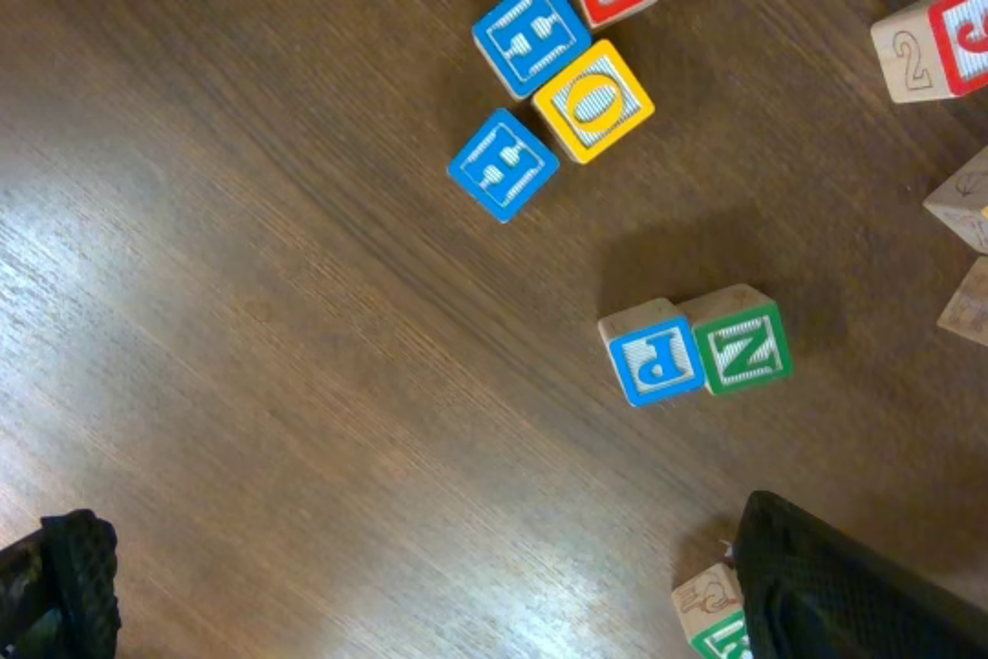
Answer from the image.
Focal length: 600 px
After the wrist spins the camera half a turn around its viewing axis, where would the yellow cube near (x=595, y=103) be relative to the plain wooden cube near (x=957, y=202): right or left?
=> right
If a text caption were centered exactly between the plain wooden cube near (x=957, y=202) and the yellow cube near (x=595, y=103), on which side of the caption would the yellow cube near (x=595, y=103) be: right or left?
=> left
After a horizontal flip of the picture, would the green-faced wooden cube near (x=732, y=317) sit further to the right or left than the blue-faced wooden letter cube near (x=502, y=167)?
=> left
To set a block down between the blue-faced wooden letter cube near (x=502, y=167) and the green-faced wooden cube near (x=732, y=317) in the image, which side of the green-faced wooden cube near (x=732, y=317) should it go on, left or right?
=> left
